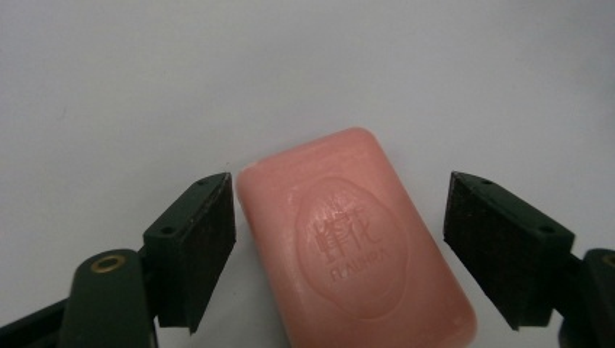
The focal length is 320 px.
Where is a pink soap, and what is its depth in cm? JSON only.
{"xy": [367, 293], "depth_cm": 8.9}
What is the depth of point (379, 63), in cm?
15.8
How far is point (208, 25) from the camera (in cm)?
16.6
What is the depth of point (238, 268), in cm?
11.8
